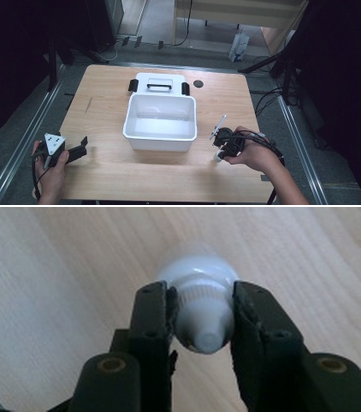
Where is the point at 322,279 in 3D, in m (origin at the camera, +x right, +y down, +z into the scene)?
(0.079, -0.017, 0.195)

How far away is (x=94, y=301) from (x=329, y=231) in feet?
0.441

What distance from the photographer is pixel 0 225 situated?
17.6 cm

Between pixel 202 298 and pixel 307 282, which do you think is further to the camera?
pixel 307 282

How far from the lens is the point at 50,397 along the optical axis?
0.204 metres

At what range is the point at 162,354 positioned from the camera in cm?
7.8

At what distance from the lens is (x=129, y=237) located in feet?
0.597

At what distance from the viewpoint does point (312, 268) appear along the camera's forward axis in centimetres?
19.3

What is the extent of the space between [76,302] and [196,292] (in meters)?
0.104

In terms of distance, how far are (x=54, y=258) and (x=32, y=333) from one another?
45 millimetres

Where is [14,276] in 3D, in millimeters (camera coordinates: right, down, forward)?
(-89, -18, 184)

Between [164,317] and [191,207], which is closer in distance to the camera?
[164,317]

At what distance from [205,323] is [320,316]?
130 millimetres

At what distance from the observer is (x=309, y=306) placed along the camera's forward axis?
0.199 m

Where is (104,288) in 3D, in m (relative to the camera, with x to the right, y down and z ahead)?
(-0.042, -0.012, 0.189)

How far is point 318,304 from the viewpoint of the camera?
199 mm

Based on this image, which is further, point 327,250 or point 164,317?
point 327,250

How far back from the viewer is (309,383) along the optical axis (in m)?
0.070

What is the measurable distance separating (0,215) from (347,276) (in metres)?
0.191

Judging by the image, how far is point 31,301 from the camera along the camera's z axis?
18.8 cm

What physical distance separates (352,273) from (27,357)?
0.623 ft
